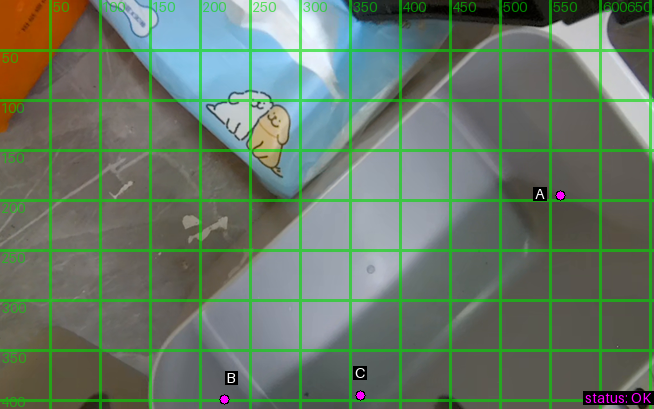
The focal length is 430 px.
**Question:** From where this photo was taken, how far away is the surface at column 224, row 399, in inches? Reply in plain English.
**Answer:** The distance from the camera to the surface at column 224, row 399 is 8.1 inches.

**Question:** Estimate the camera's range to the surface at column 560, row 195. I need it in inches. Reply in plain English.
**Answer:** The estimated depth of the surface at column 560, row 195 from the camera is 9.0 inches.

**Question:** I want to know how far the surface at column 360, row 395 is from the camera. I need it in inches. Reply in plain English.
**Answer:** Looking through the camera, the surface at column 360, row 395 is about 9.7 inches away.

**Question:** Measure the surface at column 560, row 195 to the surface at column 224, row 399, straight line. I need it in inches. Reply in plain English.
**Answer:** The Euclidean distance from the surface at column 560, row 195 to the surface at column 224, row 399 measures 7.4 inches.

